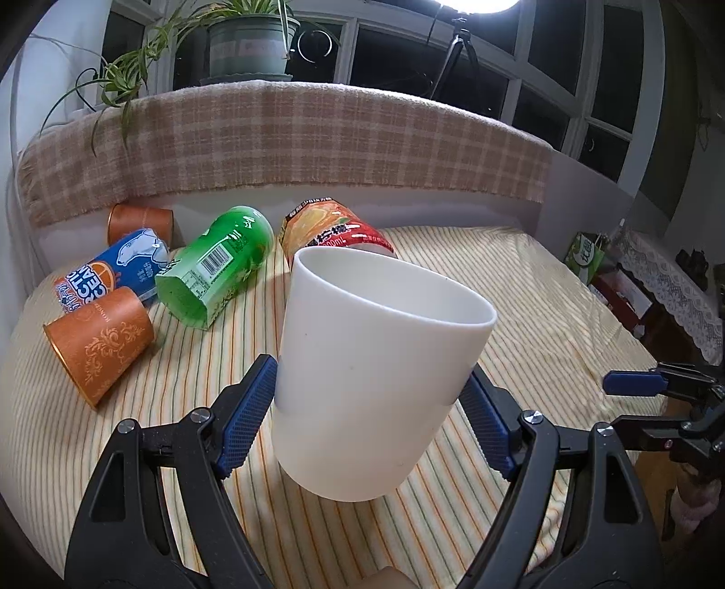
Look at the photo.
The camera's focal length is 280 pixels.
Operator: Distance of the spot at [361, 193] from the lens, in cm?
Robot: 37.0
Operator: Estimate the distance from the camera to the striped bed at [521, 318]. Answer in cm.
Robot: 28.2
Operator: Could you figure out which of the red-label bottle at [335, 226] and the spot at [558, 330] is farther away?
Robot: spot at [558, 330]
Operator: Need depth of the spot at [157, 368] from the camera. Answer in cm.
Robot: 16.8
